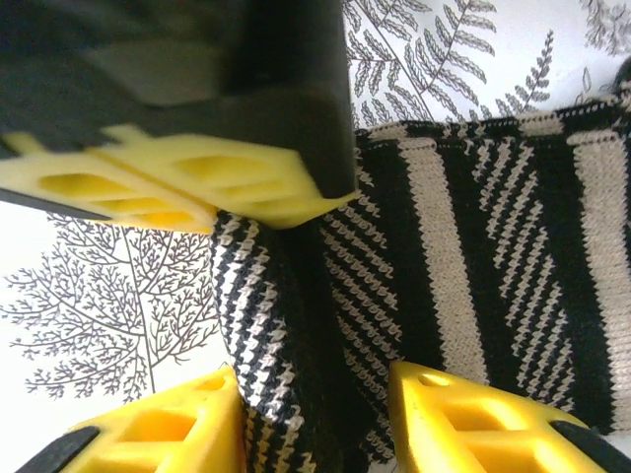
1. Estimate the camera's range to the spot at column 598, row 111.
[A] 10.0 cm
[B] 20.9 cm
A
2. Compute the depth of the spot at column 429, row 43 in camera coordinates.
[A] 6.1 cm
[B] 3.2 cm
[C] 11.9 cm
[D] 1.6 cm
C
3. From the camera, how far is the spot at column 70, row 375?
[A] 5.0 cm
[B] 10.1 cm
B
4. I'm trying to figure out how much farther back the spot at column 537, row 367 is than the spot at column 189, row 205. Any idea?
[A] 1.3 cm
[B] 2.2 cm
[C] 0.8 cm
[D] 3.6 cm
D
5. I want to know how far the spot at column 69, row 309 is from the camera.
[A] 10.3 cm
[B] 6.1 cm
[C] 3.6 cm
A
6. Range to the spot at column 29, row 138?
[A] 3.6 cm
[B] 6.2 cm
A
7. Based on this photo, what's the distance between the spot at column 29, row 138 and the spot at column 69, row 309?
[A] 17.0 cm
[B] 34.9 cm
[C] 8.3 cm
C
